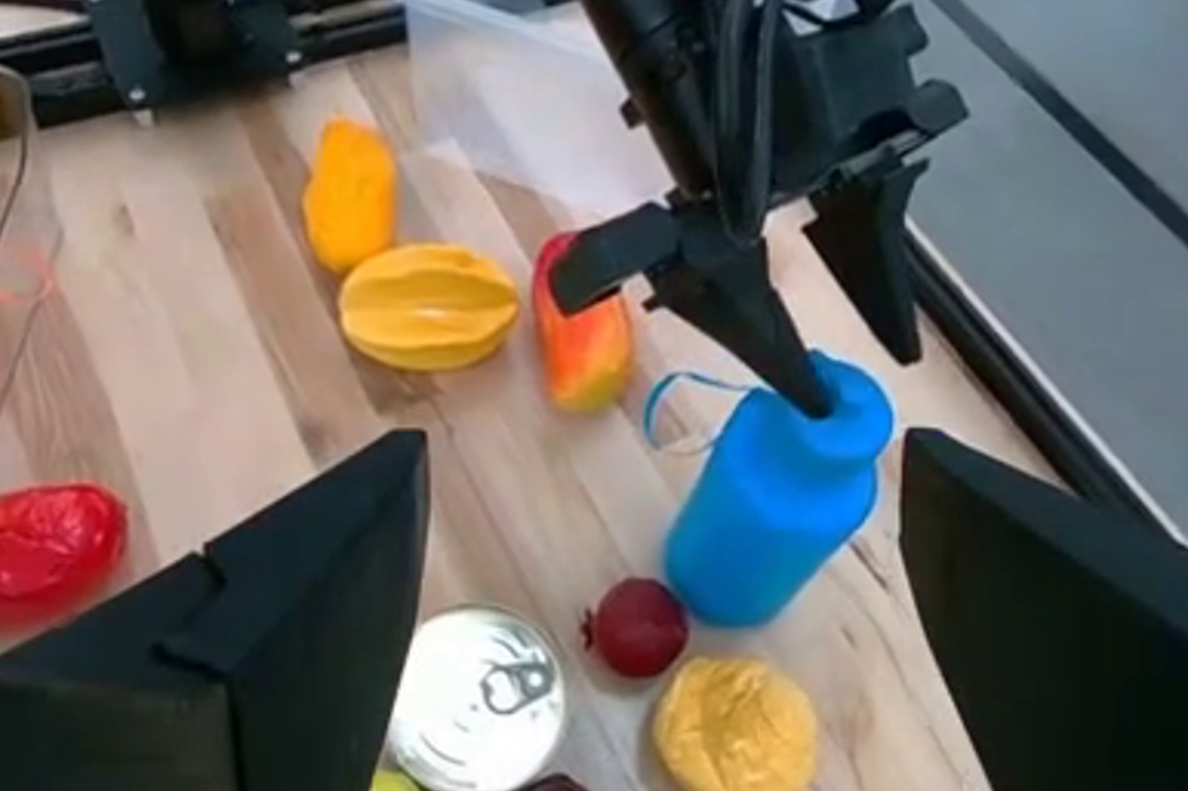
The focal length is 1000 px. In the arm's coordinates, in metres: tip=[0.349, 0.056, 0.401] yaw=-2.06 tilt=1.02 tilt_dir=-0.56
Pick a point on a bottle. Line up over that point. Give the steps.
Bottle: at (783, 497)
Spot straight below the gripper: below the image
Gap right in the image ≈ 0.113 m
Gap up in the image ≈ 0.146 m
Image right, in the arm's axes = (cos(yaw), sin(yaw)) = (cos(-2.06), sin(-2.06)) = (-0.470, -0.883)
Image up, in the arm's axes = (-sin(yaw), cos(yaw)) = (0.883, -0.470)
Move = gap right · image right + gap up · image up = 0.113 · (-0.470, -0.883) + 0.146 · (0.883, -0.470) = (0.076, -0.168) m
Goal = tip + move = (0.349, 0.056) + (0.076, -0.168) = (0.425, -0.112) m
Length of the move = √(0.076² + (-0.168)²) = 0.184 m
Lined up already (within 0.02 m)? 0.184 ≥ 0.02, so no
